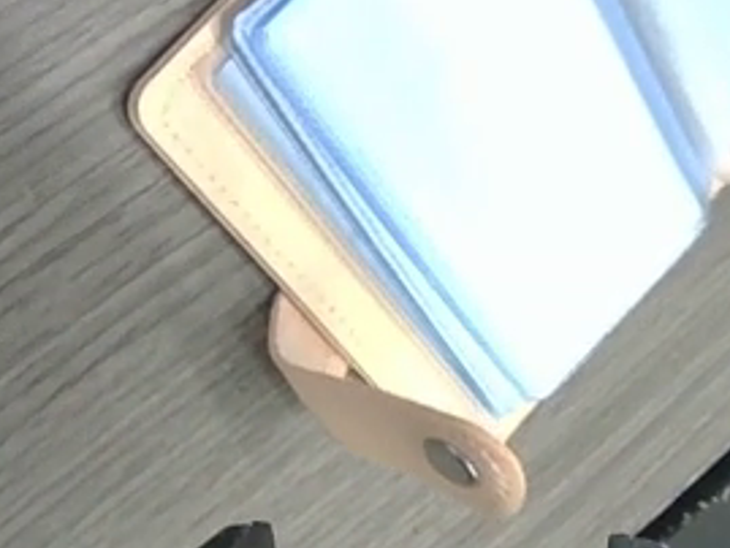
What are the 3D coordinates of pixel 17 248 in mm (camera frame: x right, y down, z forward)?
(-50, -3, 176)

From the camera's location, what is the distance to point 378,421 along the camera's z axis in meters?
0.188

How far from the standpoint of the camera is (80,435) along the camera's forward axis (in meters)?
0.190

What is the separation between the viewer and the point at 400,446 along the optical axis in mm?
188

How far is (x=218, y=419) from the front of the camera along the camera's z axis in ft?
0.664

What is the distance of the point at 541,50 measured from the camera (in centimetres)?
20.4

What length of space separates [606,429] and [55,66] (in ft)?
0.471

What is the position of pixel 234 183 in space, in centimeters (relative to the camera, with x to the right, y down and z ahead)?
(-2.0, -1.4, 18.9)

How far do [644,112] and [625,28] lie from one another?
0.055 ft

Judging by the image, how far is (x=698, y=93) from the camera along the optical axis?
0.230 m

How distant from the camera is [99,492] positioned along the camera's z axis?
19.4 cm

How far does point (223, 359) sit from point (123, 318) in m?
0.020

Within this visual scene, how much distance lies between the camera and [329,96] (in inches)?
7.38

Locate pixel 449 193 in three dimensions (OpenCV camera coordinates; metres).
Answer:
(0.015, -0.013, 0.204)

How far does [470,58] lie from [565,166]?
30mm

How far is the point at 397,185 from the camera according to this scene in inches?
7.84

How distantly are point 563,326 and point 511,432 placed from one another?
0.094 feet
